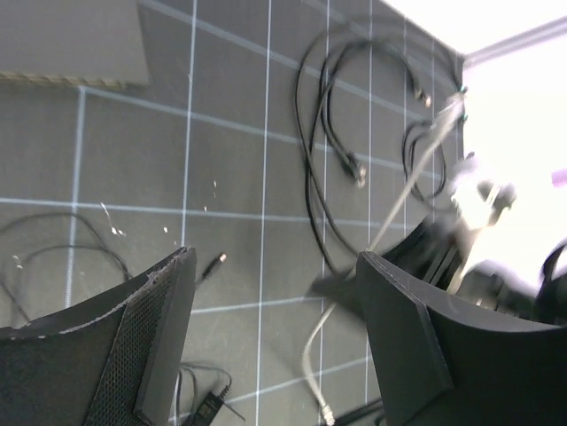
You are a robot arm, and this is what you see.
1. Are the camera and pixel (70, 63) separated by more than 5.9 inches? Answer yes or no.
yes
2. At what distance from the camera does pixel (209, 291) appear?
Pixel (209, 291) sits 15.4 inches from the camera.
3. Distance from camera: which is greater, pixel (184, 367) or pixel (307, 321)?
Out of pixel (184, 367) and pixel (307, 321), the one further from the camera is pixel (307, 321).
4. Which is the more faraway one, pixel (308, 316) or pixel (507, 400)?
Between pixel (308, 316) and pixel (507, 400), the object deeper in the scene is pixel (308, 316).
5. What distance is pixel (213, 312) from the camera at?
From the viewpoint of this photo, pixel (213, 312) is 15.5 inches away.
6. What's the length of the vector from pixel (308, 316) to pixel (213, 312)?
Pixel (308, 316) and pixel (213, 312) sit about 5.8 inches from each other.
7. Pixel (70, 63) and pixel (307, 321): distance?
Straight-line distance, pixel (70, 63) to pixel (307, 321): 15.6 inches.
